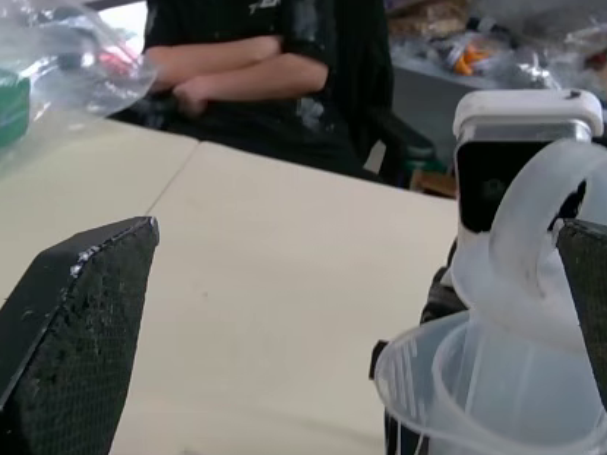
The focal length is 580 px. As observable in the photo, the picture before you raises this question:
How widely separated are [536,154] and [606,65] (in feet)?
5.122

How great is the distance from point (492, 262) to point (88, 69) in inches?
23.51

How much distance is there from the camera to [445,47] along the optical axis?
1.546 metres

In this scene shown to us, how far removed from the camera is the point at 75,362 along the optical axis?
69mm

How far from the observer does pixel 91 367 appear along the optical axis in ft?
0.241

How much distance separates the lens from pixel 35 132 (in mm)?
593

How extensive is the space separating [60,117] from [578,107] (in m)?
0.572

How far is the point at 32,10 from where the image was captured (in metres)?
0.623

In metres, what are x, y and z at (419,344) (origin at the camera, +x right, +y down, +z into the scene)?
(0.038, 0.038, 0.191)

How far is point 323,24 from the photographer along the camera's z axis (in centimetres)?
110.7

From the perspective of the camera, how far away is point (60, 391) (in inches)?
2.59

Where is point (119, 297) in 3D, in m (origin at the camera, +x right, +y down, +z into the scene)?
(-0.026, 0.010, 0.083)

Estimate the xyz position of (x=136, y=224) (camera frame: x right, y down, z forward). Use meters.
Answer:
(-0.027, -0.001, 0.093)

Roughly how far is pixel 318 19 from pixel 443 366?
1.020 metres

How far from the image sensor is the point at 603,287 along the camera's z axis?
89mm

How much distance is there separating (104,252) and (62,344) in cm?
1.5

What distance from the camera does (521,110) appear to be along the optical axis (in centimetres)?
17.9

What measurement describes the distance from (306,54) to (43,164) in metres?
0.638
